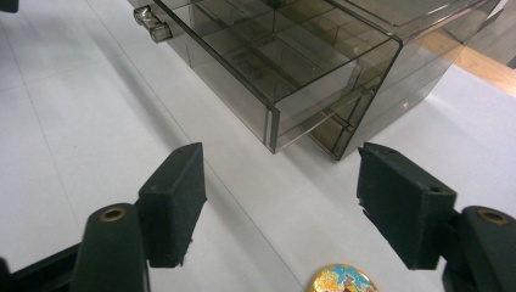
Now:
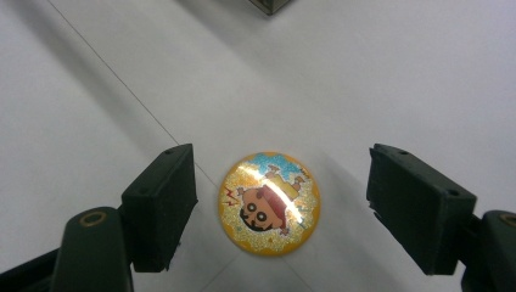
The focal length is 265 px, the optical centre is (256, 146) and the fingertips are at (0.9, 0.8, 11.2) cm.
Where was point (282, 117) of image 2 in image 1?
[350, 237]
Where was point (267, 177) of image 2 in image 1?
[345, 285]
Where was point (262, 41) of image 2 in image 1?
[331, 178]
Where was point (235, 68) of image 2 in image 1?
[314, 195]
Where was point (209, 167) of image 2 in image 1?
[297, 270]
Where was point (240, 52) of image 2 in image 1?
[316, 183]
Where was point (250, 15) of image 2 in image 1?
[322, 158]
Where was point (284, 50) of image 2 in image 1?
[347, 186]
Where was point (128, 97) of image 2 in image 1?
[235, 206]
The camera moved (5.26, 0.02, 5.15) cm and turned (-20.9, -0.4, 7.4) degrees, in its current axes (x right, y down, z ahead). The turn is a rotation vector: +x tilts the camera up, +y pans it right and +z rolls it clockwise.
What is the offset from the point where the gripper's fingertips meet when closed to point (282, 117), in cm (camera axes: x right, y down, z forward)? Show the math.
Same point in image 1: (350, 237)
Lens distortion: small
Without the rotation = (350, 237) rotated by (20.9, 0.4, -7.4) degrees = (352, 125)
Parallax in x = 352 - 282 = 70 px
Pixels from centre = 352 - 256 = 96 px
Depth = (focal length * move right - pixels from centre * move ahead) / parallax = (265 * 5.26 - 96 * 5.15) / 70 = (1393.9 - 494.4) / 70 = 899.5 / 70 = 12.8 cm
Right of the camera = (x - centre x) * depth / focal length = (282 - 256) * 12.8 / 265 = 1.3 cm
Down from the camera = (y - centre y) * depth / focal length = (117 - 146) * 12.8 / 265 = -1.4 cm
Offset = (right, down, depth) - fingertips = (1.3, -1.4, 12.8) - (0.9, 0.8, 11.2) = (0.4, -2.2, 1.6) cm
Between the fingers? no
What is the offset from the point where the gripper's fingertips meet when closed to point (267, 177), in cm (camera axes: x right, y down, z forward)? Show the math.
Same point in image 1: (345, 285)
Lens distortion: small
Without the rotation = (345, 285) rotated by (20.9, 0.4, -7.4) degrees = (347, 167)
Parallax in x = 347 - 267 = 80 px
Pixels from centre = 347 - 256 = 91 px
Depth = (focal length * move right - pixels from centre * move ahead) / parallax = (265 * 5.26 - 91 * 5.15) / 80 = (1393.9 - 468.65) / 80 = 925.25 / 80 = 11.6 cm
Right of the camera = (x - centre x) * depth / focal length = (267 - 256) * 11.6 / 265 = 0.5 cm
Down from the camera = (y - centre y) * depth / focal length = (177 - 146) * 11.6 / 265 = 1.4 cm
Offset = (right, down, depth) - fingertips = (0.5, 1.4, 11.6) - (0.9, 0.8, 11.2) = (-0.4, 0.6, 0.4) cm
Between the fingers? yes
